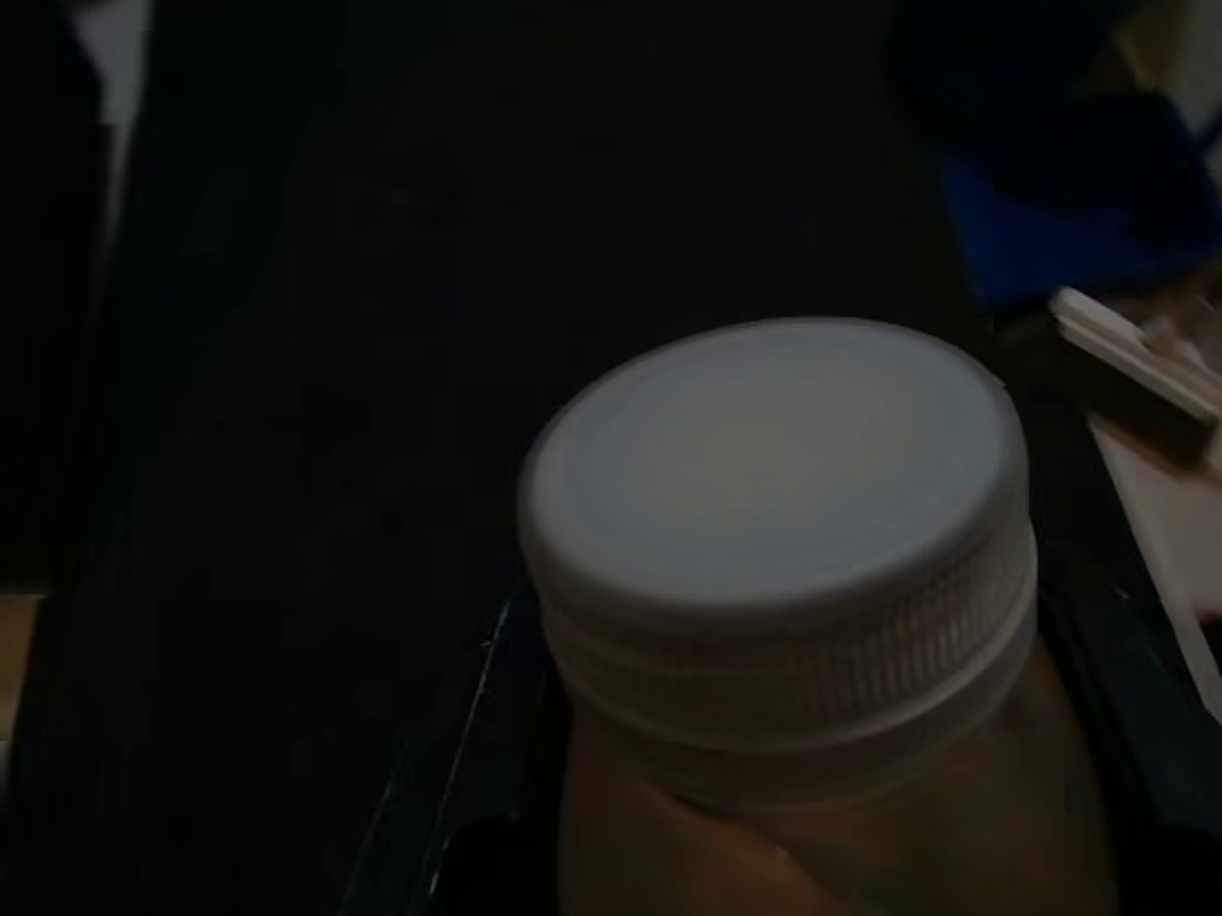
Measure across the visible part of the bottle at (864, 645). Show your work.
Real span: about 3.5 cm
Endpoints: (563, 678), (1034, 627)
Span in the image = sqrt((1034 - 563)^2 + (678 - 627)^2) = 474 px
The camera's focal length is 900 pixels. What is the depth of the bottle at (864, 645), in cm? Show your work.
Distance = focal length * real span / span in the image = 900 * 3.5 / 474 = 6.6 cm
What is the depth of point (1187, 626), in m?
0.792
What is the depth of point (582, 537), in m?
0.062
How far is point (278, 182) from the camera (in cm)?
84.0
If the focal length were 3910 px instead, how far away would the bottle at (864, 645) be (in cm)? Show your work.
Distance = focal length * real span / span in the image = 3910 * 3.5 / 474 = 28.9 cm
